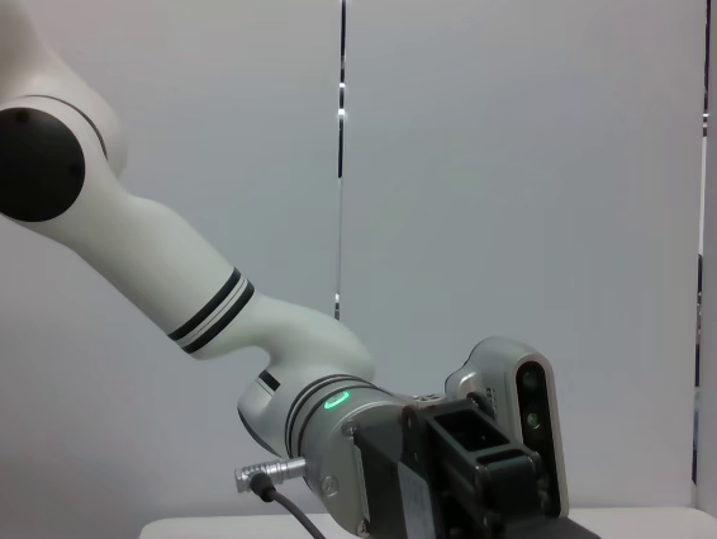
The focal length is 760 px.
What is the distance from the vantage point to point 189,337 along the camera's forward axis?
1.518ft

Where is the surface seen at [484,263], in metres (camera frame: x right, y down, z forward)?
(0.139, -0.007, 0.839)

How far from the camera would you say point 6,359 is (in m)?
0.802

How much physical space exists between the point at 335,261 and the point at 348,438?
1.478 ft

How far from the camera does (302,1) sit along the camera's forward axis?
2.682 feet

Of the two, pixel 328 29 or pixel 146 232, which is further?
pixel 328 29

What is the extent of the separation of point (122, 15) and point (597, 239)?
0.558 meters

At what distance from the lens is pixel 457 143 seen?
83.3 centimetres

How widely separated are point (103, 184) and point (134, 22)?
0.423m

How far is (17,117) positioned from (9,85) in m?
0.041

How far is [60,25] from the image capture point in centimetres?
80.3

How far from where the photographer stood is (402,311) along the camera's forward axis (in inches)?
32.95

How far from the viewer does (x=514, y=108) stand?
32.87 inches

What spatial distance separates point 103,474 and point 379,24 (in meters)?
0.555

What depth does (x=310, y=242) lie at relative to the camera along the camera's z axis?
828 mm

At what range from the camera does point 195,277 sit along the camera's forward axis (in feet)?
1.512

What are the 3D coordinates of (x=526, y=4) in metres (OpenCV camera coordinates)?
(0.182, -0.286, 0.832)

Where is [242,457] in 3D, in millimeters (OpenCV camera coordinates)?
(-124, 200, 824)

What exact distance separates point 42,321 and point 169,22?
336mm

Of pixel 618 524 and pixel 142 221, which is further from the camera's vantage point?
pixel 618 524
